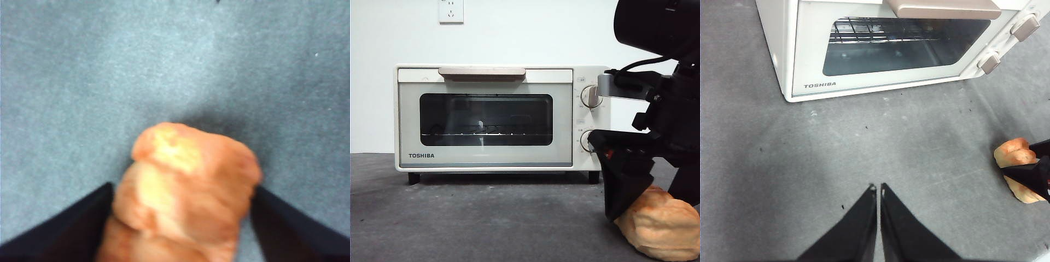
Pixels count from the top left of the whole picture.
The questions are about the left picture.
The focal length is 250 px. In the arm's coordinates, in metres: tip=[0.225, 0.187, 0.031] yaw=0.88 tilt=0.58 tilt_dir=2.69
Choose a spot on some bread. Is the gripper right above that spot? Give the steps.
Bread: at (186, 164)
Spot straight below the gripper: (181, 189)
Offset right in the image ≈ 0.005 m
Offset up in the image ≈ 0.011 m
Image right, in the arm's axes = (cos(yaw), sin(yaw)) = (cos(0.88), sin(0.88)) = (0.637, 0.771)
Image up, in the arm's axes = (-sin(yaw), cos(yaw)) = (-0.771, 0.637)
Move = offset right × image right + offset up × image up = 0.005 × (0.637, 0.771) + 0.011 × (-0.771, 0.637) = (-0.005, 0.011) m
New position = tip + move = (0.225, 0.187) + (-0.005, 0.011) = (0.220, 0.198) m
Distance to move = √((-0.005)² + 0.011²) = 0.012 m
Lined up (within 0.02 m)? 0.012 < 0.02, so yes
